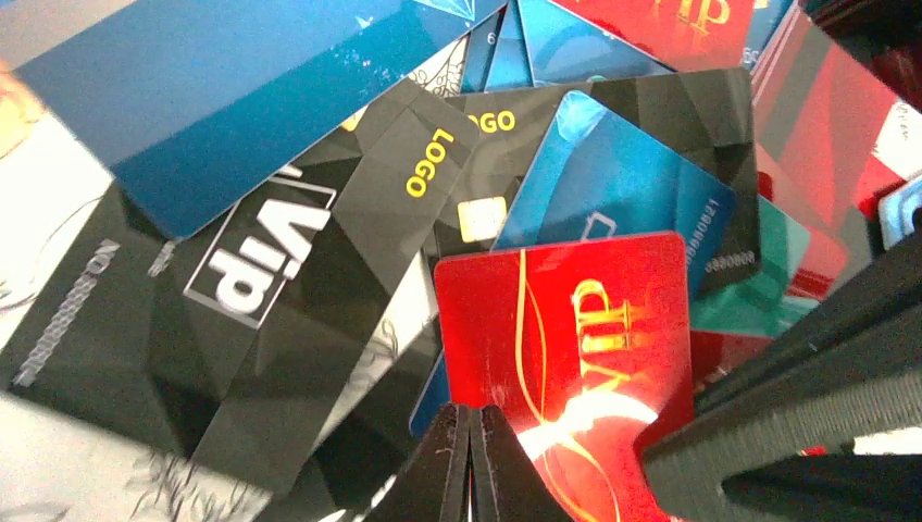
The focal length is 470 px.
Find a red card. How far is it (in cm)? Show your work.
Position in the image: (564, 314)
Endpoints: (450, 389), (690, 375)
Span in pixels = √((690 - 450)² + (389 - 375)²) = 240 px
Actual span ≈ 5.4 cm
Distance = focal length · actual span / span in pixels = 470 · 5.4 / 240 = 10.6 cm
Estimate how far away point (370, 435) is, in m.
0.10
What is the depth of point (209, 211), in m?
0.09
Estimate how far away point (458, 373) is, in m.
0.10
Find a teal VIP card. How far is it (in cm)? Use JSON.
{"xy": [750, 309], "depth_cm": 13.2}
